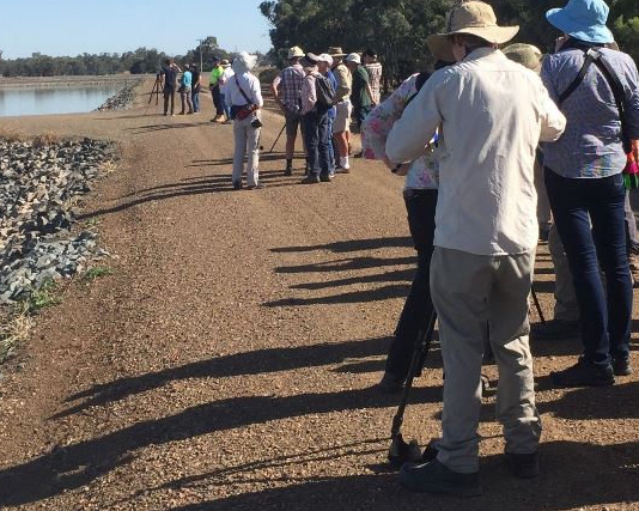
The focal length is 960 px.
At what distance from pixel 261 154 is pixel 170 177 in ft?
7.26

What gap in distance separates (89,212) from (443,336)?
450 inches

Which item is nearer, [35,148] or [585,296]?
[585,296]

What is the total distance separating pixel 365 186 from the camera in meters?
13.6

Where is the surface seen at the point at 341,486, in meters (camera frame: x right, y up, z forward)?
(0.10, -1.05, 4.42)

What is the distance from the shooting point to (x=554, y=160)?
5077mm

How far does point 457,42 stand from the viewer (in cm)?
411

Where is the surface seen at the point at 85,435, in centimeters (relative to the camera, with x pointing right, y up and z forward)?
(-138, -106, 579)

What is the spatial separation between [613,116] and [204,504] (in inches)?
113

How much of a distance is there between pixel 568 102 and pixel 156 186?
11643 mm

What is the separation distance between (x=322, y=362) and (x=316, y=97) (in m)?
7.45

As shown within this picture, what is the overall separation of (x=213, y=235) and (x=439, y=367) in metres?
5.78

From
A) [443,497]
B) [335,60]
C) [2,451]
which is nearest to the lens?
[443,497]

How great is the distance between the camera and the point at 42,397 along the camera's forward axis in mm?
6686

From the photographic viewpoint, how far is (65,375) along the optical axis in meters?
7.08

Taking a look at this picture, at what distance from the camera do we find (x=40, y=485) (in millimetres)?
5263

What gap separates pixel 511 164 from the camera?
12.8 ft

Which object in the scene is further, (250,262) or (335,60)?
(335,60)

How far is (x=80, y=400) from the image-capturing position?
6441 millimetres

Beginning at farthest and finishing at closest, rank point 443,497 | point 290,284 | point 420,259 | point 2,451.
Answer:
1. point 290,284
2. point 2,451
3. point 420,259
4. point 443,497

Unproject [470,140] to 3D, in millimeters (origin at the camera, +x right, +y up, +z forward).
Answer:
(615, 466, 3864)

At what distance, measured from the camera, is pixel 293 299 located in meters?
7.95

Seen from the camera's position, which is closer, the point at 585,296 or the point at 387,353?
the point at 585,296
